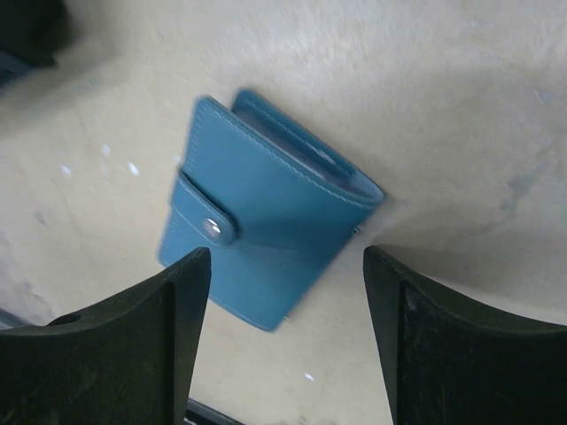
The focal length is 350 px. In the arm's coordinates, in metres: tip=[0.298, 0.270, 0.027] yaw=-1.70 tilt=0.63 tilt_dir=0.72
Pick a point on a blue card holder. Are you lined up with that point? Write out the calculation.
Blue card holder: pixel (264, 195)
Going straight down, the gripper lands at: (287, 253)
Error right in the picture ≈ -0.008 m
Error up in the picture ≈ 0.027 m
Picture right, in the arm's axes = (cos(yaw), sin(yaw)) = (cos(-1.70), sin(-1.70)) = (-0.129, -0.992)
Picture up, in the arm's axes = (-sin(yaw), cos(yaw)) = (0.992, -0.129)
Move = error right × picture right + error up × picture up = -0.008 × (-0.129, -0.992) + 0.027 × (0.992, -0.129) = (0.028, 0.004) m
New position = tip + move = (0.298, 0.270) + (0.028, 0.004) = (0.326, 0.274) m
Distance to move = √(0.028² + 0.004²) = 0.028 m
Lined up (within 0.02 m)? 0.028 ≥ 0.02, so no
